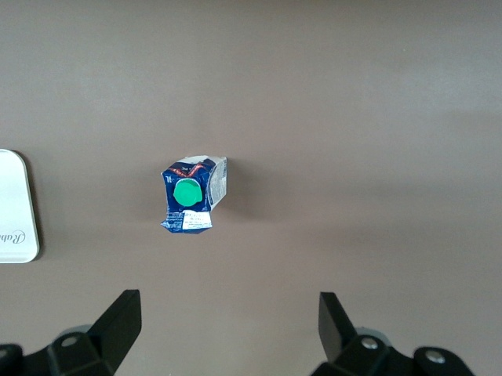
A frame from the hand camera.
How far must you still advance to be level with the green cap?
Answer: 8.2 in
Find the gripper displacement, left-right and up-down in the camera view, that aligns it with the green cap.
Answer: left by 2.6 in, up by 1.4 in
